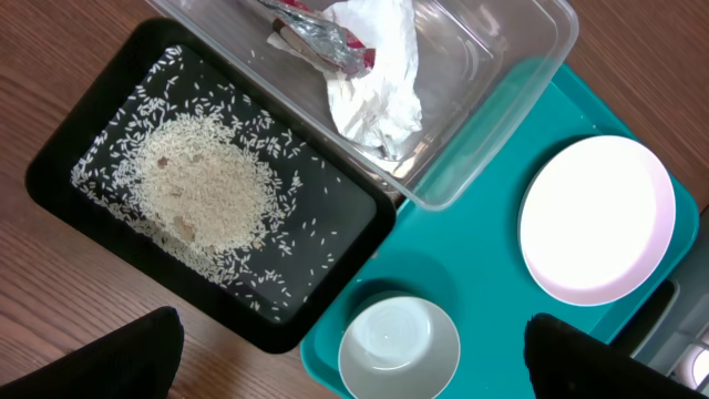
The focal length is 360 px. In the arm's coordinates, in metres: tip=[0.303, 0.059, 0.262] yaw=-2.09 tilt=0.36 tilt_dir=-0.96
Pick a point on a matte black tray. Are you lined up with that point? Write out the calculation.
Matte black tray: at (334, 206)
Spot straight below the gripper: (311, 199)
Offset right in the picture: about 0.023 m
Offset up in the picture: about -0.008 m
Picture right, in the arm's axes = (cos(yaw), sin(yaw)) = (cos(-2.09), sin(-2.09)) = (-0.496, -0.868)
Picture up, in the arm's axes = (-sin(yaw), cos(yaw)) = (0.868, -0.496)
Move = offset right * picture right + offset up * picture up = 0.023 * (-0.496, -0.868) + (-0.008) * (0.868, -0.496) = (-0.018, -0.016) m
New position = tip + move = (0.303, 0.059) + (-0.018, -0.016) = (0.285, 0.043) m
Length of the move = sqrt((-0.018)^2 + (-0.016)^2) = 0.024 m
Lined up (within 0.02 m)? 0.024 >= 0.02, so no
